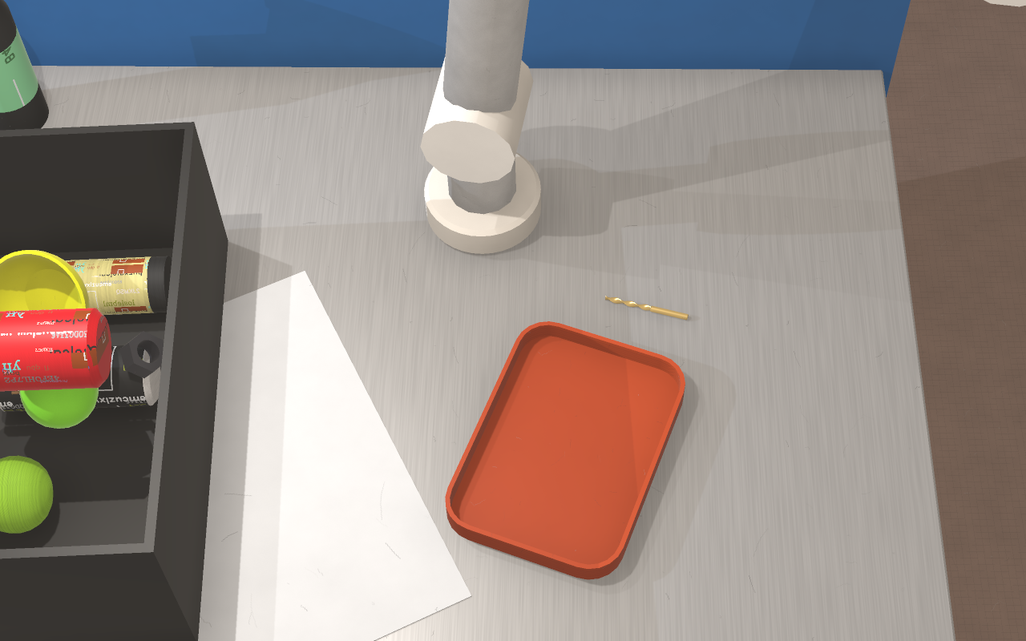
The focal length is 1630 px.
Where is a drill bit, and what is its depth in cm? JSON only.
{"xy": [650, 308], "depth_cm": 146.4}
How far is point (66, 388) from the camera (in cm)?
127.3
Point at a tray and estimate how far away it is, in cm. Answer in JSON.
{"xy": [566, 449], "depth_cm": 138.8}
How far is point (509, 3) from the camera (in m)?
1.265
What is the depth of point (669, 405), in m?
1.409
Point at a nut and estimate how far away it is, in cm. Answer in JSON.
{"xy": [135, 360], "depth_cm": 135.9}
